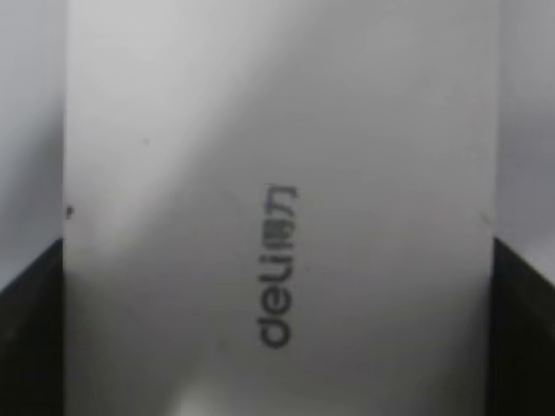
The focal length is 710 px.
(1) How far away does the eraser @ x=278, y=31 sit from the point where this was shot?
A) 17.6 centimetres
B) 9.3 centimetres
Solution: B
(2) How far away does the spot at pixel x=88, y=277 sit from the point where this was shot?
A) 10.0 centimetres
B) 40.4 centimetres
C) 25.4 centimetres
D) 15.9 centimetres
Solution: A
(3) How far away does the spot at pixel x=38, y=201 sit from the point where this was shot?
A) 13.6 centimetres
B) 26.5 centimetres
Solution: A
